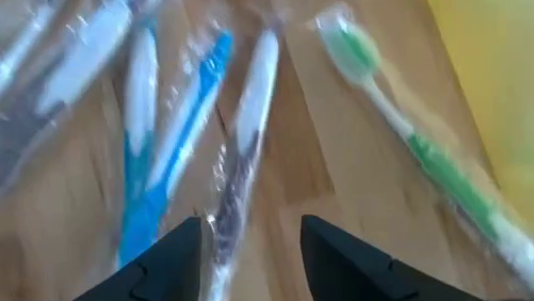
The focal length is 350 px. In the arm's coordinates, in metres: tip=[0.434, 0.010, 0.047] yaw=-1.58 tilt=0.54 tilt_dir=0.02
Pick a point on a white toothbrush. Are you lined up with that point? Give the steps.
White toothbrush: pixel (239, 179)
Going straight down, the gripper lands at: (249, 228)
Gap right in the image: about -0.004 m
Gap up in the image: about 0.022 m
Image right, in the arm's axes = (cos(yaw), sin(yaw)) = (cos(-1.58), sin(-1.58)) = (-0.009, -1.000)
Image up, in the arm's axes = (-sin(yaw), cos(yaw)) = (1.000, -0.009)
Move = gap right * image right + gap up * image up = -0.004 * (-0.009, -1.000) + 0.022 * (1.000, -0.009) = (0.022, 0.004) m
New position = tip + move = (0.434, 0.010) + (0.022, 0.004) = (0.456, 0.014) m
Distance to move = sqrt(0.022^2 + 0.004^2) = 0.022 m
Lined up (within 0.02 m)? 0.022 >= 0.02, so no
